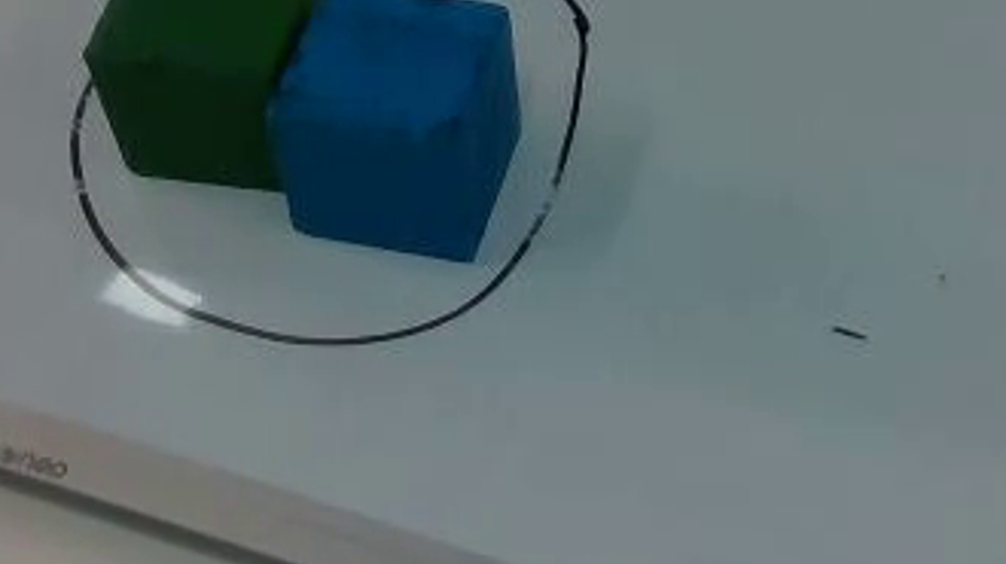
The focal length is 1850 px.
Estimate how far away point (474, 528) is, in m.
0.435
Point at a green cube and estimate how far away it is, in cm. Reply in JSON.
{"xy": [202, 53], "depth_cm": 46.9}
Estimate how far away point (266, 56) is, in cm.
46.7
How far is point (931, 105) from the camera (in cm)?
51.8
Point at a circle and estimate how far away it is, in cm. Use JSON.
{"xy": [333, 330], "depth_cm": 47.4}
